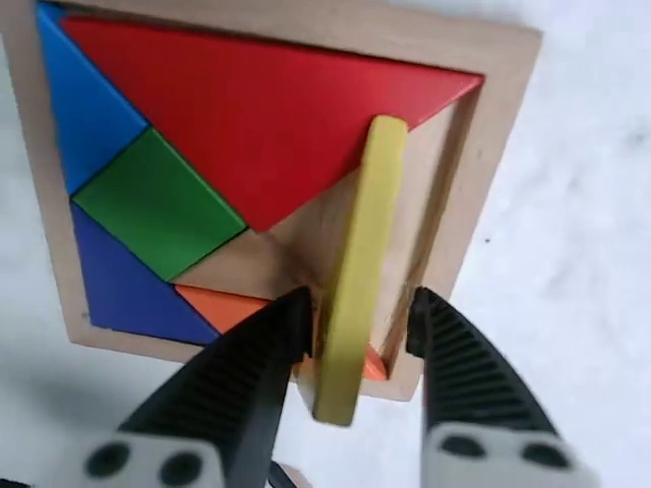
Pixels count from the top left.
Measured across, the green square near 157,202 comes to 1.3 inches.
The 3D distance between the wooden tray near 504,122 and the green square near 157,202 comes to 3.5 inches.
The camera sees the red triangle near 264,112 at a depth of 4.2 inches.
